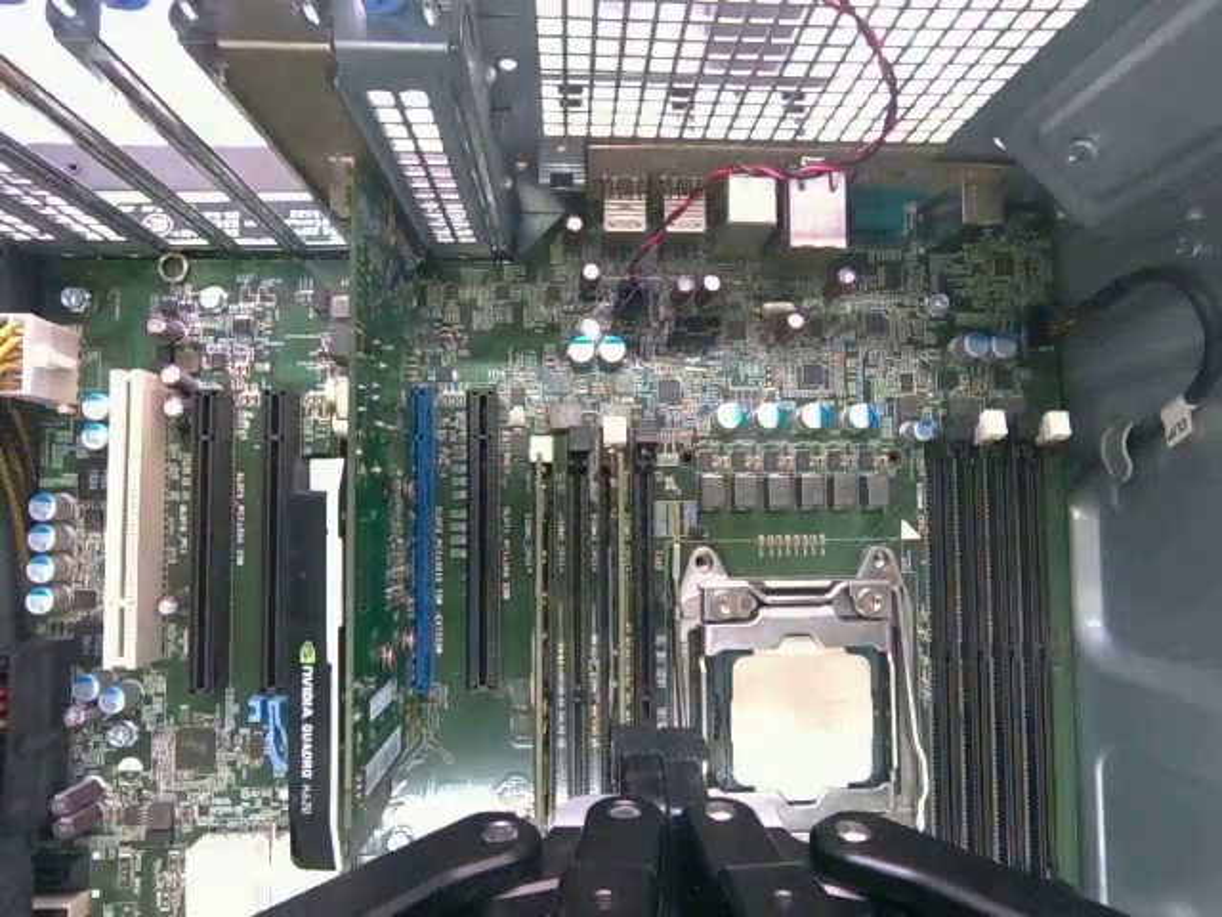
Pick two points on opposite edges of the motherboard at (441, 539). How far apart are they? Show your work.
Actual size: about 31.3 cm
Endpoints: (44, 554), (1061, 516)
Apparent size = sqrt((1061 - 44)^2 + (554 - 516)^2) = 1018 px
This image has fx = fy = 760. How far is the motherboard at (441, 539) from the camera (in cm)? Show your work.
Depth = focal length * actual size / apparent size = 760 * 31.3 / 1018 = 23.4 cm
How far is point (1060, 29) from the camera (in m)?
0.158
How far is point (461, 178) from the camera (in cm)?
18.2
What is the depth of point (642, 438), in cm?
21.7
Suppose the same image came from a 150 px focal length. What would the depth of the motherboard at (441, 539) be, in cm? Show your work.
Depth = focal length * actual size / apparent size = 150 * 31.3 / 1018 = 4.6 cm
